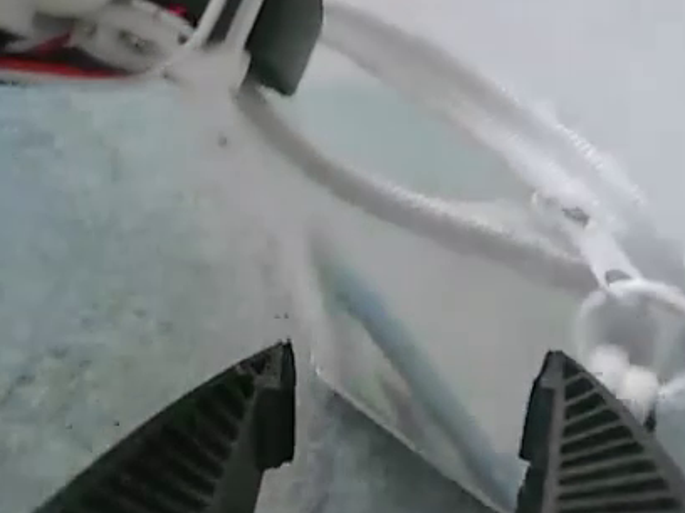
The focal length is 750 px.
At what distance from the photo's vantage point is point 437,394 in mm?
346

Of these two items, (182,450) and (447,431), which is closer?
(182,450)

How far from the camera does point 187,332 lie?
34.5 centimetres

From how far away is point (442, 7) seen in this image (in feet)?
2.005

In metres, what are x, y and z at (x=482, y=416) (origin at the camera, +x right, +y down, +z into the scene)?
(0.062, 0.071, 0.341)

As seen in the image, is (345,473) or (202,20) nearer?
(202,20)

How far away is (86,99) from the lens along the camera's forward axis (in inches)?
20.21

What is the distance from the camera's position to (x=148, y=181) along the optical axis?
0.447 meters

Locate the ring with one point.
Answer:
(648, 327)

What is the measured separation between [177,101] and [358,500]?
1.132 ft

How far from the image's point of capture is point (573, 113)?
52.4 centimetres

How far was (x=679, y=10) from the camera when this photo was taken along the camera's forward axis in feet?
1.485

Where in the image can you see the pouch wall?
(418, 310)

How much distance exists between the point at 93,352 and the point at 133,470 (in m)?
0.239

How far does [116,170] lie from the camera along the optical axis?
0.451 m

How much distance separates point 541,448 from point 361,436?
21.7 centimetres

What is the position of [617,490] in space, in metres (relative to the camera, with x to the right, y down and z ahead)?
(0.033, 0.028, 0.094)

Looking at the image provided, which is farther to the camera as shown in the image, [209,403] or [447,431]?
[447,431]

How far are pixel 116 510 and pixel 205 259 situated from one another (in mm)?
309
